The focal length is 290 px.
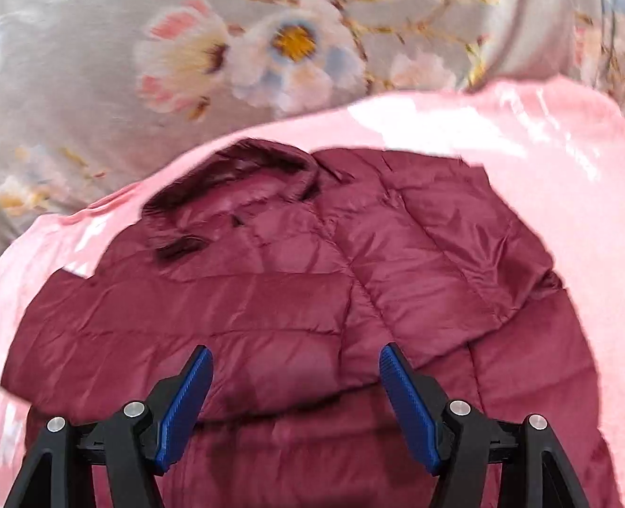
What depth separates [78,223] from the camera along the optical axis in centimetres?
50.3

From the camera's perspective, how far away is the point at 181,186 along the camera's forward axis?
0.336 m

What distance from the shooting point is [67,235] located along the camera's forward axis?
1.569 feet

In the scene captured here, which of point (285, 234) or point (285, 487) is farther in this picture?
point (285, 234)

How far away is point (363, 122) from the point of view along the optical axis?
1.378ft

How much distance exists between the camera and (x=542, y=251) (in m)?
0.144

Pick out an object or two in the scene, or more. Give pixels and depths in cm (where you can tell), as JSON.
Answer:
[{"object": "grey floral bedsheet", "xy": [210, 54], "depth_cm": 35.3}, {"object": "pink blanket", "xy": [578, 224]}, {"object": "maroon quilted puffer jacket", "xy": [295, 318]}]

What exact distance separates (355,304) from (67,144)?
1.972 feet

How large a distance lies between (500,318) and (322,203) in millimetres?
170

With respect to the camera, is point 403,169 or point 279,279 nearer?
point 279,279

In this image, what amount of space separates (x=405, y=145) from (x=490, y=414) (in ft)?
1.055

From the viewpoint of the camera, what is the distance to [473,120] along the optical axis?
371 mm

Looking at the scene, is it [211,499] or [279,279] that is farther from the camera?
[279,279]

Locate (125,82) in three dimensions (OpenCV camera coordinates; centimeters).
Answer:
(-29.3, -28.6, 34.1)

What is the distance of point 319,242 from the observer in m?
0.229

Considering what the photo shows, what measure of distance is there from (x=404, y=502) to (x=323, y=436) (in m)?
0.056

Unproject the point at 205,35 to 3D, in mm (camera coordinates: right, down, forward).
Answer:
(-151, -330, 325)

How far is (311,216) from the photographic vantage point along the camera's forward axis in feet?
0.803
